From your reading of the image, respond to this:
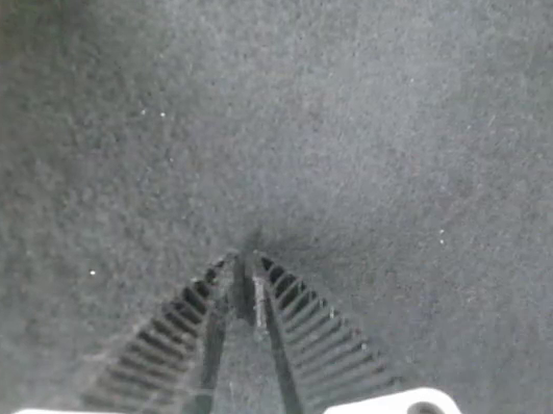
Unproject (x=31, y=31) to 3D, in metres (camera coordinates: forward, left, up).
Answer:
(0.115, 0.059, 0.043)

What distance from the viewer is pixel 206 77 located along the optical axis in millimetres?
119

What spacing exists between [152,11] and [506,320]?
12.6cm

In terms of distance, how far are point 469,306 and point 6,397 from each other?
0.125m

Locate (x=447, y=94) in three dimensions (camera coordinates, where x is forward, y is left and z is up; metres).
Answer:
(0.125, -0.045, 0.030)

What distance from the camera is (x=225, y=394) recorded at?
128mm

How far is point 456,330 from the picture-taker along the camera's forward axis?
0.435 feet

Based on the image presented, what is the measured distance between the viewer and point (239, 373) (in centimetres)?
12.8

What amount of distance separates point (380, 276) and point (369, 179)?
2.7cm

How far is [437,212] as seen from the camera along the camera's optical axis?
128 millimetres

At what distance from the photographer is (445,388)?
0.134 meters

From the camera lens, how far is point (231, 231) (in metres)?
0.124

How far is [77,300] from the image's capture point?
0.122 meters

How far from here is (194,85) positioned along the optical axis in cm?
11.9

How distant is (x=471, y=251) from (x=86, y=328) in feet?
0.343

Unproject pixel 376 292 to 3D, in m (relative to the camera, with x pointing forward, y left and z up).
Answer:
(0.129, -0.027, -0.024)

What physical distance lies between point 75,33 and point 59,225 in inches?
1.87

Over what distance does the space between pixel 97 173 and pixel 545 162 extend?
0.391ft
